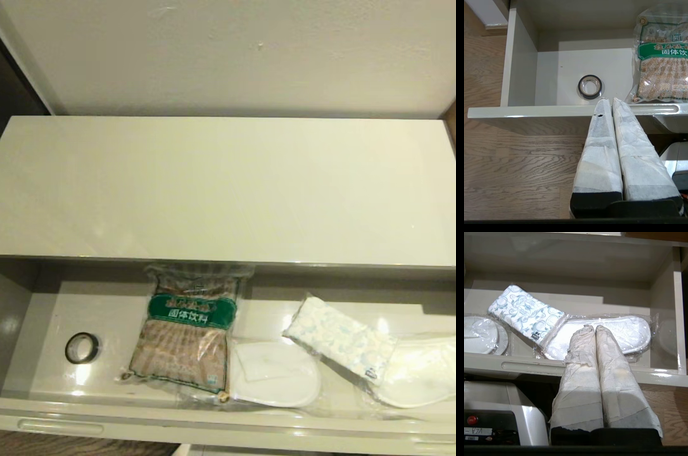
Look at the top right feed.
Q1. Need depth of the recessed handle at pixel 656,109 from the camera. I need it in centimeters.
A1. 31.2 centimeters

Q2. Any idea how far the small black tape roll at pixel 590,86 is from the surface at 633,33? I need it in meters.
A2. 0.199 meters

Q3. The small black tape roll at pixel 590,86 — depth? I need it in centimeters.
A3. 54.7 centimeters

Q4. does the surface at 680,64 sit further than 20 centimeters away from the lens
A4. Yes

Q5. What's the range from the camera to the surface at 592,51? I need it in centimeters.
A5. 58.1 centimeters

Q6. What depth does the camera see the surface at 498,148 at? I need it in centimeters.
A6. 95.8 centimeters

